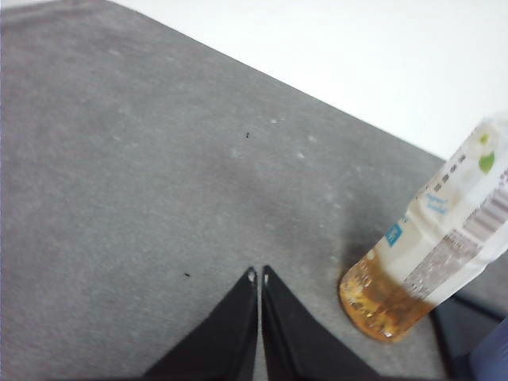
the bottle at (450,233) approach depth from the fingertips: 10 centimeters
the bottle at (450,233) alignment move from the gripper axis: Right by 12 centimeters, down by 3 centimeters
